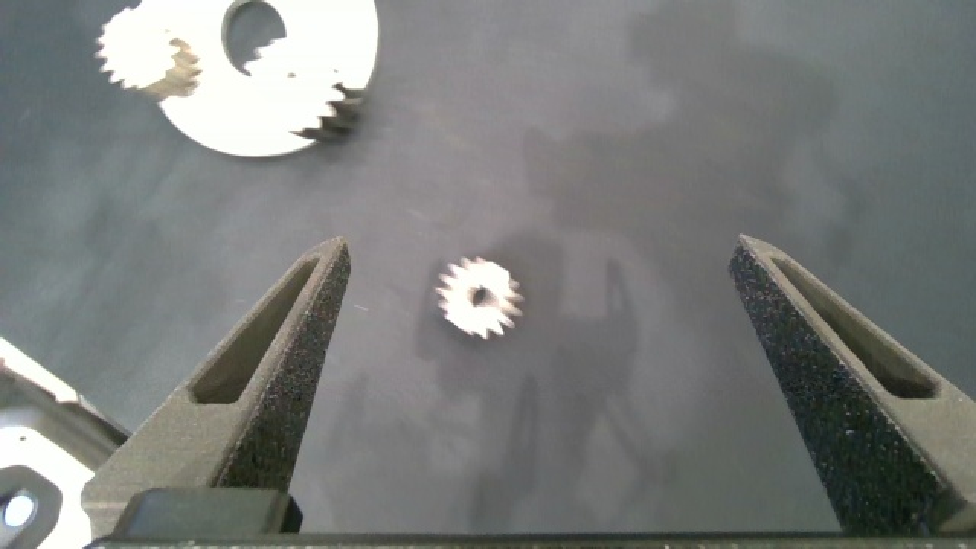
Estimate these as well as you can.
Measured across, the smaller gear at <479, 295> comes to 0.046 meters.
